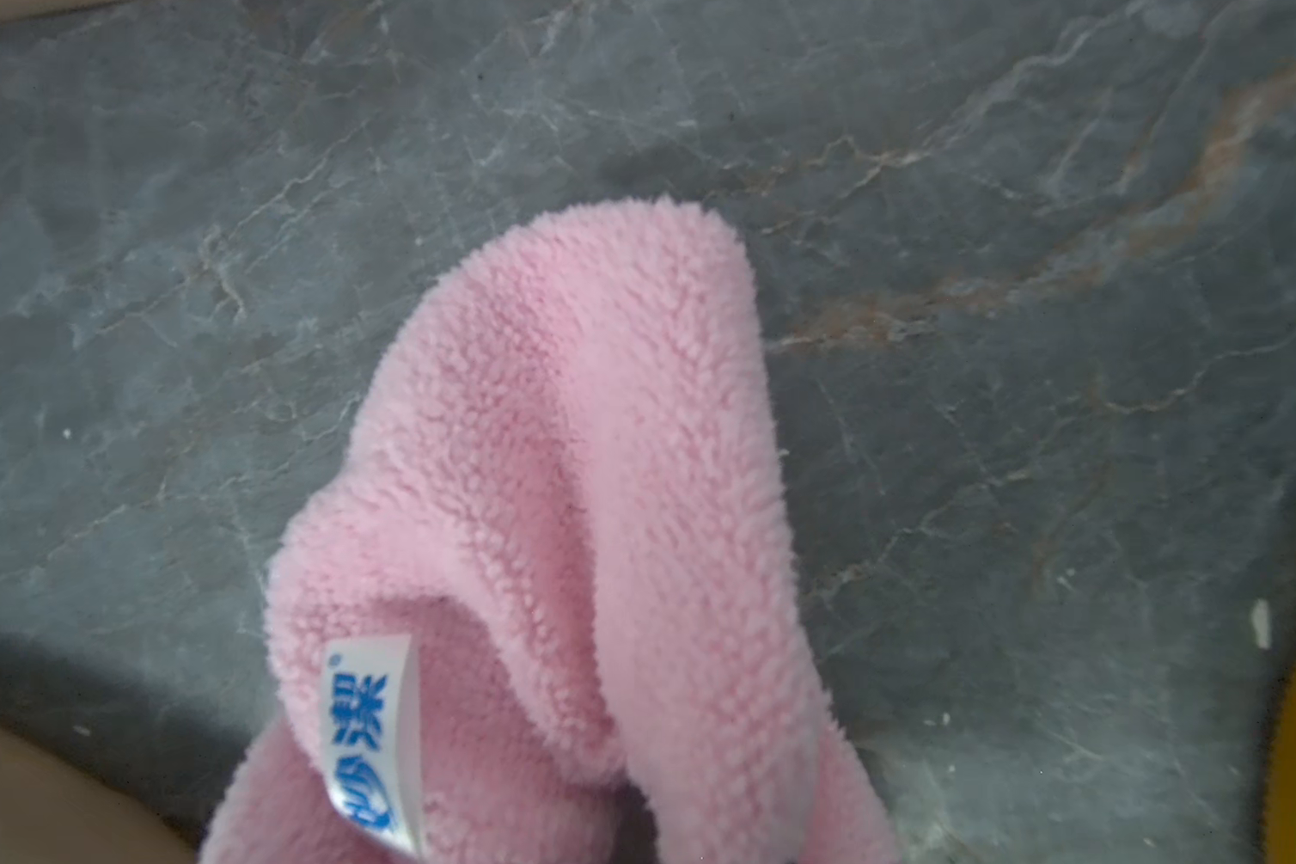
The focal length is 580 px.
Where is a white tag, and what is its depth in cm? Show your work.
Pixel: (369, 674)
Edges: (322, 748), (418, 745)
Size in pixels = sqrt((418 - 322)^2 + (748 - 745)^2) = 96 px
Actual size: about 1.4 cm
Depth = focal length * actual size / size in pixels = 580 * 1.4 / 96 = 8.5 cm
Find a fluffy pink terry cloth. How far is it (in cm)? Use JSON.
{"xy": [519, 456], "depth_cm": 8.9}
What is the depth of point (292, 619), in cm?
8.9
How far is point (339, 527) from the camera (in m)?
0.089
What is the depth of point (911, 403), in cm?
12.2
